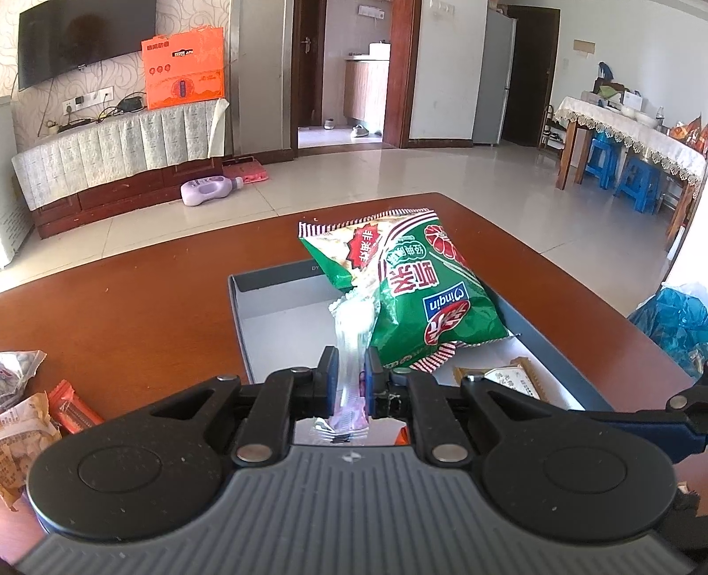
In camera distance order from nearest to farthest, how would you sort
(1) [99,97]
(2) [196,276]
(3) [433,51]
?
1. (2) [196,276]
2. (1) [99,97]
3. (3) [433,51]

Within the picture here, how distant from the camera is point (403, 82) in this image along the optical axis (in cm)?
229.4

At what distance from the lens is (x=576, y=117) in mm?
1815

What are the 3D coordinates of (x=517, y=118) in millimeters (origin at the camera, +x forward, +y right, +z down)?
(3654, 2172, -2120)

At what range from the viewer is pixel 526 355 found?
7.84 inches

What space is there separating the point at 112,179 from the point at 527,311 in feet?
5.94

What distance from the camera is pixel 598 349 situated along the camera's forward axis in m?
0.23

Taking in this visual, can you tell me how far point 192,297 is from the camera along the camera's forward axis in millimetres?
263

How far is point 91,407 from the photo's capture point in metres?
0.16

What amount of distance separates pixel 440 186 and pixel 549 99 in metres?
3.07

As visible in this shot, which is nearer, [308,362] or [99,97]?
[308,362]

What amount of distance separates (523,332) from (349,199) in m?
1.50

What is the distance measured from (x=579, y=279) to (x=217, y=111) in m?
1.85

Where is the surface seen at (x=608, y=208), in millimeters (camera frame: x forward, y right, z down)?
(2050, 2067, -564)

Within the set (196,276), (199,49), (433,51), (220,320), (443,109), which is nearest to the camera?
(220,320)

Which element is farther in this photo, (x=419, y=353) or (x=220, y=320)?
(x=220, y=320)

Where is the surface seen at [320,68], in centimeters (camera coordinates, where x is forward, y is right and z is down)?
(297.6, -36.3, -221.2)

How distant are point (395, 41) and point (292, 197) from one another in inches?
68.44

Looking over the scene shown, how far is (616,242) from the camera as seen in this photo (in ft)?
5.05

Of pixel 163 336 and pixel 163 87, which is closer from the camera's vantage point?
pixel 163 336

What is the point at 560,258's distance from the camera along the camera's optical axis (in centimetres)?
130.5

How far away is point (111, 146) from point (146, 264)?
1475 mm

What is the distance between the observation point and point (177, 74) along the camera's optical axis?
1196 mm
